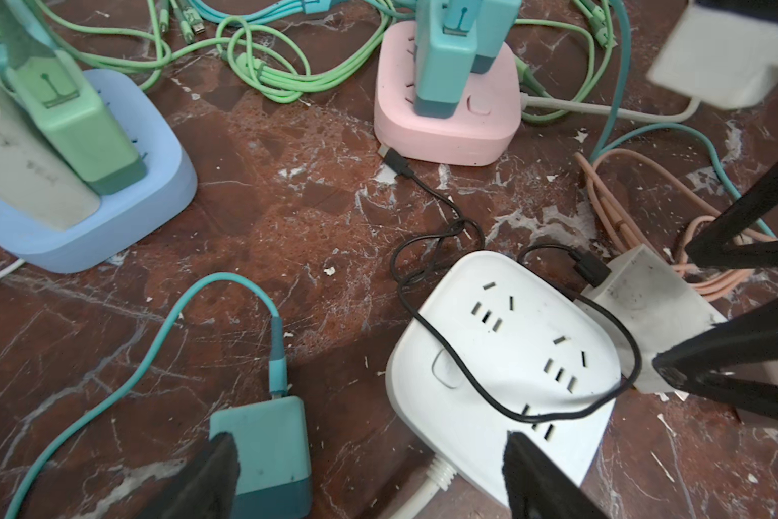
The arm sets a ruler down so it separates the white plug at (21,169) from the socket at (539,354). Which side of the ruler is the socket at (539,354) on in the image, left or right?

Right.

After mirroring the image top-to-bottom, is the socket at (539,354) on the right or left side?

Right.

